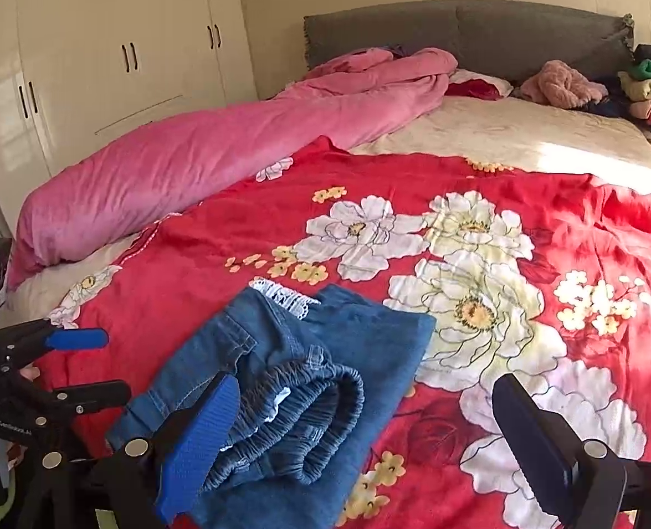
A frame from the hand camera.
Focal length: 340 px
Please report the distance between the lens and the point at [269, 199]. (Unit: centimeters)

51.3 cm

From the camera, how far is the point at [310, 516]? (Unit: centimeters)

16.6 cm

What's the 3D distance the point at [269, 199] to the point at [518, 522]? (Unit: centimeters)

49.8 cm

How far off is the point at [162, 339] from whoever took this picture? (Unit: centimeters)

33.6 cm

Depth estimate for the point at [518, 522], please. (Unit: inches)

5.3 in

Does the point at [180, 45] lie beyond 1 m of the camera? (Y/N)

Y

